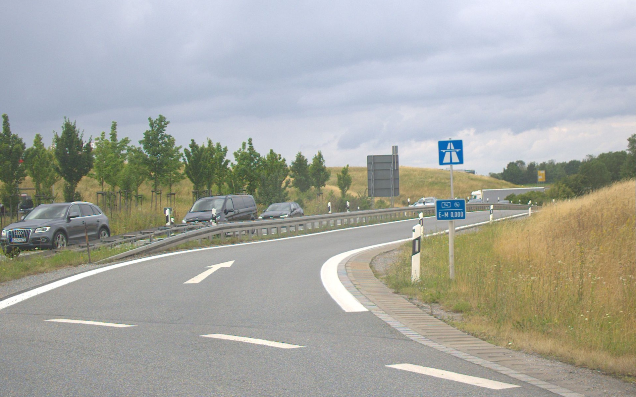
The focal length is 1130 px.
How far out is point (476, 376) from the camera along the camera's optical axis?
30.1ft

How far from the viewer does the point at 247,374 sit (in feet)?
30.7

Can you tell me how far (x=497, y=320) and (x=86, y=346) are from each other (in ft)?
15.4

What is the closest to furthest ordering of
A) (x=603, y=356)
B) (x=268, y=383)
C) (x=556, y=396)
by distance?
(x=556, y=396) → (x=268, y=383) → (x=603, y=356)

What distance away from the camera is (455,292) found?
1537 centimetres

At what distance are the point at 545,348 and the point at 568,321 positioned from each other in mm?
1957

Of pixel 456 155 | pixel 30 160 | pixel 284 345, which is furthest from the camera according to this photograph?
pixel 30 160

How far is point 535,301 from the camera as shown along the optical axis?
513 inches

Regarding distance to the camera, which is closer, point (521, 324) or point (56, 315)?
point (521, 324)

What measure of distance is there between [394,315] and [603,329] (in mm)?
3029

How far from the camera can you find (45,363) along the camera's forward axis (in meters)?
10.2

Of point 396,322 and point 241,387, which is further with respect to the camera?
point 396,322

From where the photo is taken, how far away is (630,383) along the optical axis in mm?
8678

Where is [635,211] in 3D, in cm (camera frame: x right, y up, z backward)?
(779, -41, -2766)

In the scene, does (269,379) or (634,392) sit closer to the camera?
(634,392)

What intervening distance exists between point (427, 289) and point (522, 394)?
8.58 m

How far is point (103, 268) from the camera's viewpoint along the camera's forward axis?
2430 centimetres

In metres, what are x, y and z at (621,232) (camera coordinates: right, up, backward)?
(6.79, -0.85, -25.19)

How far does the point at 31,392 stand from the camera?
8819mm

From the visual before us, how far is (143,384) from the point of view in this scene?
29.5 feet

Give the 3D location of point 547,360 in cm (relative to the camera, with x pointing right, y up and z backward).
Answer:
(203, -145, -995)

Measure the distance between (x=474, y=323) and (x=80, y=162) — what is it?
53.8m

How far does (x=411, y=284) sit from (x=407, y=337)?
18.5ft
